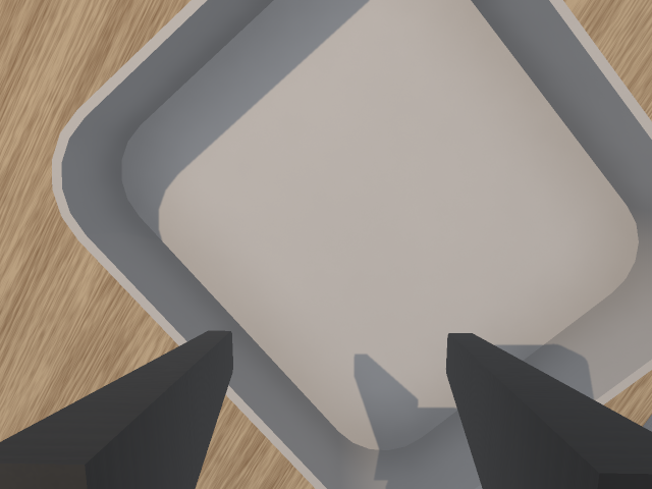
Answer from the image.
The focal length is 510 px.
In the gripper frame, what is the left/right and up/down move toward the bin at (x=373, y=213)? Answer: Right: 1.8 centimeters; up: 2.0 centimeters
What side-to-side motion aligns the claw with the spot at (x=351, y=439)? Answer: Right: 0.8 centimeters
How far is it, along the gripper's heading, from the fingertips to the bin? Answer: 13.9 centimeters
